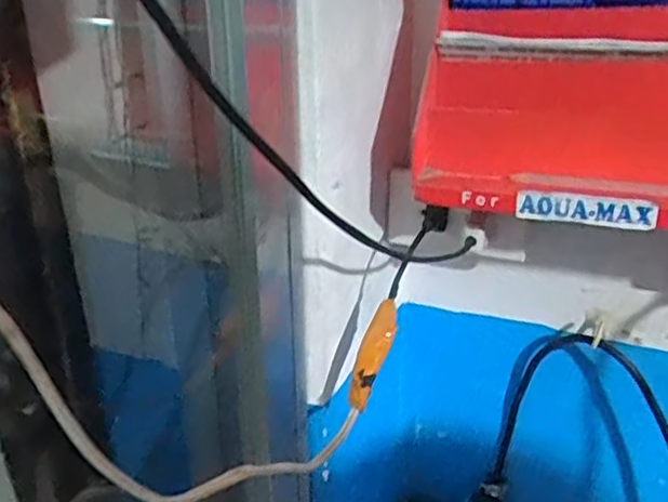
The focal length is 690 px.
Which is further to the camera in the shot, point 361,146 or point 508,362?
point 508,362

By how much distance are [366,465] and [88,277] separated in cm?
37.0

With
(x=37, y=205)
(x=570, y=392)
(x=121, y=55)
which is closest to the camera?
(x=121, y=55)

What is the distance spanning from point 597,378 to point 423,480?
23.7 cm

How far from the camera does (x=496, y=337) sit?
674 millimetres

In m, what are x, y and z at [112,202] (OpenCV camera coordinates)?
(-0.171, -0.037, 0.534)

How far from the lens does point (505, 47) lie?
47.5cm

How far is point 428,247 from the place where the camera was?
1.945 feet

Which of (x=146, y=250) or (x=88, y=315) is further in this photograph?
(x=88, y=315)

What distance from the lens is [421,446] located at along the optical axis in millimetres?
759

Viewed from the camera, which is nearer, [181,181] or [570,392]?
[181,181]

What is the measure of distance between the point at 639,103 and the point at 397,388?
1.259ft

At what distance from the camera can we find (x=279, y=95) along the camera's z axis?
0.445m

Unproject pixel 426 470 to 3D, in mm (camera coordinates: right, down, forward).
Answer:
(102, 242, 765)

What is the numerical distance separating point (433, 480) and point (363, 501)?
3.22 inches

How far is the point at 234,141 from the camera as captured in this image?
1.358 feet

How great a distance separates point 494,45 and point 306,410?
30.0cm

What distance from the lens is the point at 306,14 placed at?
0.427m

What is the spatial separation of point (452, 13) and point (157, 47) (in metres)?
0.218

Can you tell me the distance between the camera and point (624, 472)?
68.9cm

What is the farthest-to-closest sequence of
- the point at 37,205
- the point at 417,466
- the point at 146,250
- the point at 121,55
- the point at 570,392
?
the point at 417,466 → the point at 570,392 → the point at 37,205 → the point at 146,250 → the point at 121,55

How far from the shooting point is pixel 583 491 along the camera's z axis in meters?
0.709

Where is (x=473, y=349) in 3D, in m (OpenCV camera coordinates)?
(0.140, 0.099, 0.693)
